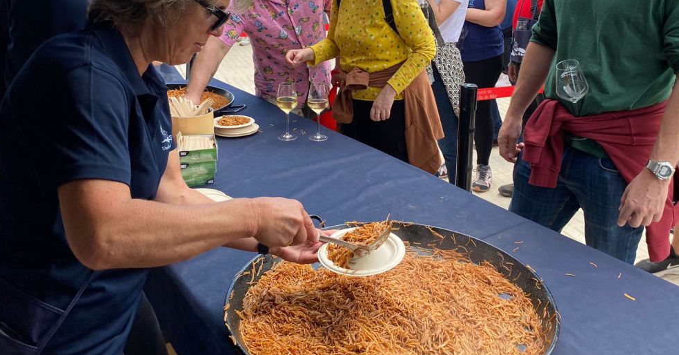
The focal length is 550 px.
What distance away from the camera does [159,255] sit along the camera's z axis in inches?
41.5

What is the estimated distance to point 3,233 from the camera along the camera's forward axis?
47.0 inches

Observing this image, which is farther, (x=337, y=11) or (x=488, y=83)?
(x=488, y=83)

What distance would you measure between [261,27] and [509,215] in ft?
6.16

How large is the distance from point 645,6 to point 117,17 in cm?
151

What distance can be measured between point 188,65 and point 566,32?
4.44m

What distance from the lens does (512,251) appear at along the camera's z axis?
1582mm

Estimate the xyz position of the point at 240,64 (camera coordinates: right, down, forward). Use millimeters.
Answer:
(-1609, -1839, 8957)

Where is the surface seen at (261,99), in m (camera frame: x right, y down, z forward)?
(-0.47, -0.47, 3.35)

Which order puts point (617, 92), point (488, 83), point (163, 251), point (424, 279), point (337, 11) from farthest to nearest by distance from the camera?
point (488, 83) → point (337, 11) → point (617, 92) → point (424, 279) → point (163, 251)

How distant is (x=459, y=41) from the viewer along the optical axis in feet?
14.5

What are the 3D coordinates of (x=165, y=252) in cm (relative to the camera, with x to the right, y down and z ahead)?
(-33, 14, 106)

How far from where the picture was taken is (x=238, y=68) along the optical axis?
28.3 ft

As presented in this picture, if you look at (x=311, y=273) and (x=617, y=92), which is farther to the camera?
(x=617, y=92)

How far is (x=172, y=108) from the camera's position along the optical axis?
245cm

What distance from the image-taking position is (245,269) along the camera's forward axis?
1.41m

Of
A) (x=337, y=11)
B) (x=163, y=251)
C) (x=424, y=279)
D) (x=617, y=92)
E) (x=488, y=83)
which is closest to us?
(x=163, y=251)

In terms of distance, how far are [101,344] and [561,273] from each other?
1.16m

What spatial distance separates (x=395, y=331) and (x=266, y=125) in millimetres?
1832

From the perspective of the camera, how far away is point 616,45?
1.75 metres

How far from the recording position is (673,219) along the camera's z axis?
180 cm

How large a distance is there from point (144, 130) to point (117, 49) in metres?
0.17

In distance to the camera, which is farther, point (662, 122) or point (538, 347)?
point (662, 122)
